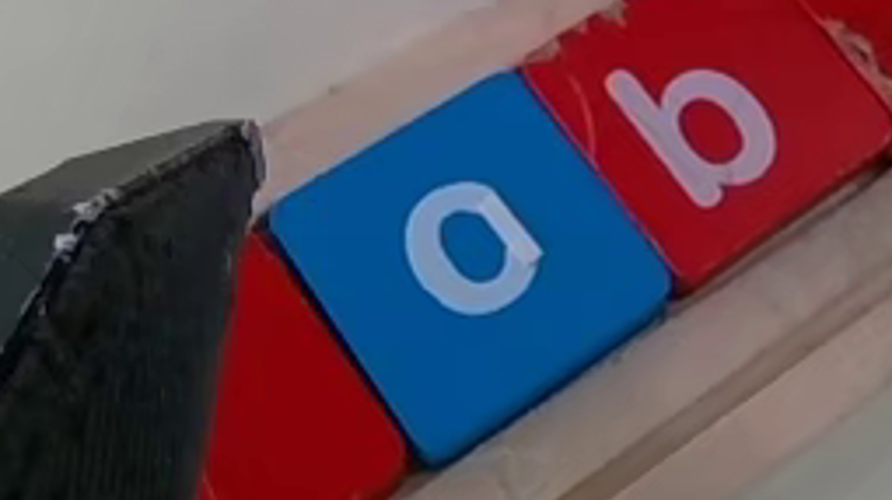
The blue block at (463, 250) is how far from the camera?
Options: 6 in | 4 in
6 in
